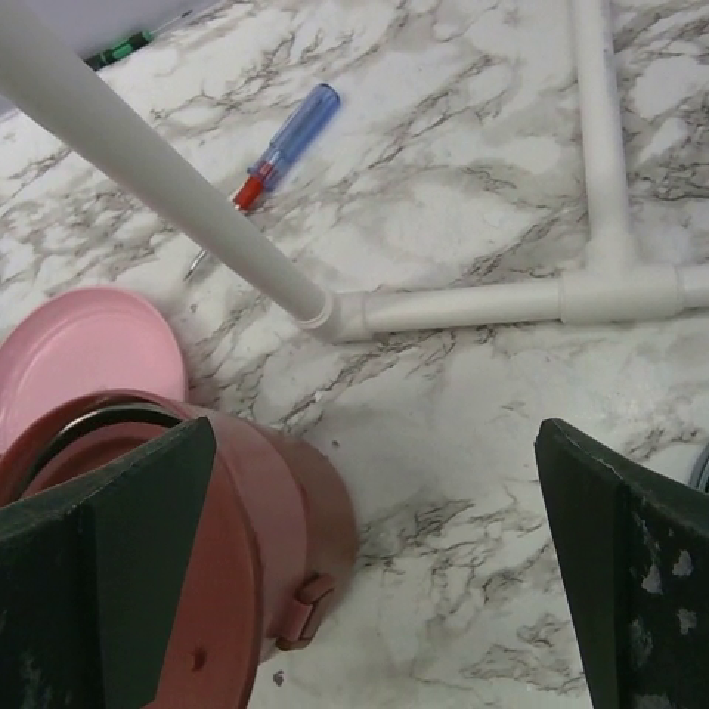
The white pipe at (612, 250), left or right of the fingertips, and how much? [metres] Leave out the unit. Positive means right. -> 0.140
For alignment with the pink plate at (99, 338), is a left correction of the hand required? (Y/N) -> Y
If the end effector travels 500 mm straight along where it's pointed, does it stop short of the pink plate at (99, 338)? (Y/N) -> N
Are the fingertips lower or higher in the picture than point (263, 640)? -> higher
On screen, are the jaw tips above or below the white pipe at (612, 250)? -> below
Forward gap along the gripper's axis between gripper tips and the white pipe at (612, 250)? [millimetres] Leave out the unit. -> 196
